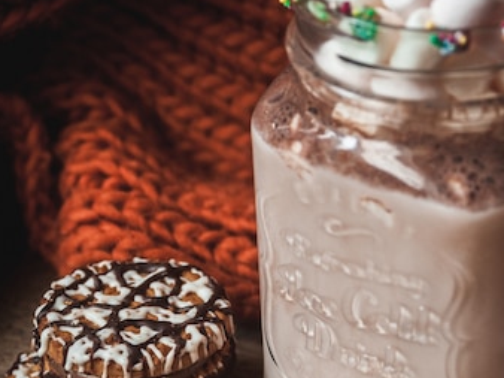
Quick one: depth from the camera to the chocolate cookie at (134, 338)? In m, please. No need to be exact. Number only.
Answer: 0.52
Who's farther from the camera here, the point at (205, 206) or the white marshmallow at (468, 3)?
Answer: point at (205, 206)
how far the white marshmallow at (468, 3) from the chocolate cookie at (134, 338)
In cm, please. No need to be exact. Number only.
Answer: 13
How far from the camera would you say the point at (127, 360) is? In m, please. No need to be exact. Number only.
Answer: 0.51
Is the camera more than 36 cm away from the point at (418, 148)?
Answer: yep
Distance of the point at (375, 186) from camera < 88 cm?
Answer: yep
